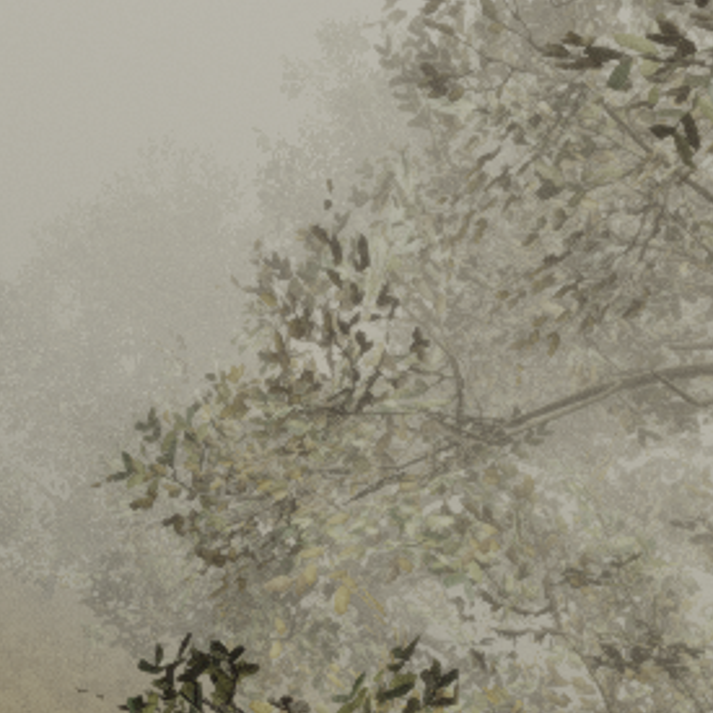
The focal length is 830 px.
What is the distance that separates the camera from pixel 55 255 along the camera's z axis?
33183 millimetres

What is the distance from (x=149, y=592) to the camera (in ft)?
66.2

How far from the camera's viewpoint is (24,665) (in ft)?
61.6

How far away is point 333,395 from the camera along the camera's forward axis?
562 centimetres

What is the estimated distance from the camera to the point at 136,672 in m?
22.8

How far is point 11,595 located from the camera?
28005mm

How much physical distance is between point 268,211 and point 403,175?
51.3 feet

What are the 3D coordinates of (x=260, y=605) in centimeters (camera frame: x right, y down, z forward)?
(-167, 404, 1380)

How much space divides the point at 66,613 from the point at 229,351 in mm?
11192

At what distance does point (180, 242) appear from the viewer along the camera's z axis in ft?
97.6

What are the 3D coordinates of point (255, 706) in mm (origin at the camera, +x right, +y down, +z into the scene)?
(-692, 2232, 5451)

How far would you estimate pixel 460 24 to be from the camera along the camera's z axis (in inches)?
288

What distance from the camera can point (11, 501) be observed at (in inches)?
1001

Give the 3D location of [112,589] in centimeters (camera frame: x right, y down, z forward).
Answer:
(-551, 511, 1826)
